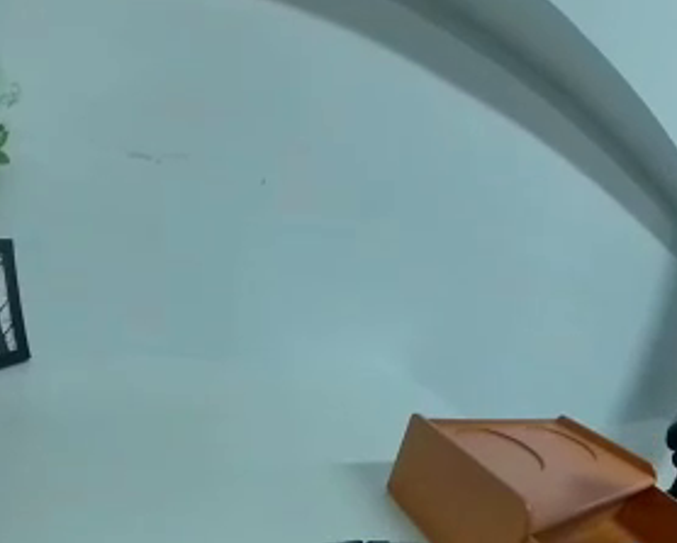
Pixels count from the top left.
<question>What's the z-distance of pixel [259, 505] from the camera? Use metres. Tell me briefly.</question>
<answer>The range from the camera to pixel [259, 505] is 0.198 m.</answer>
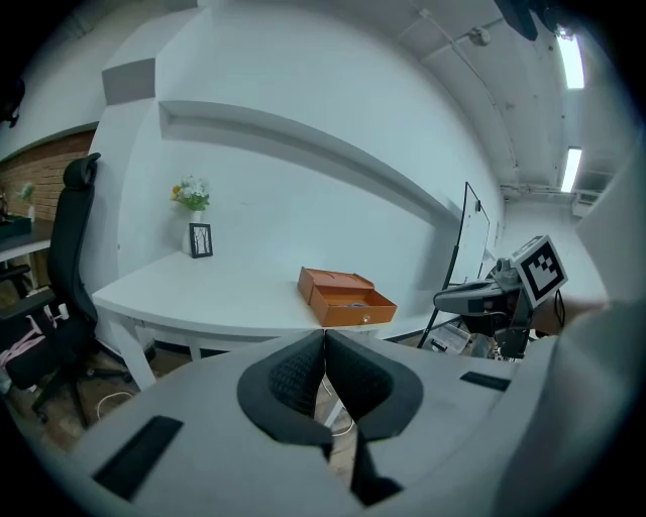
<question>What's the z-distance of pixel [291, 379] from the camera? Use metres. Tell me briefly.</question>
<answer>The range from the camera to pixel [291, 379] is 0.068 m.</answer>
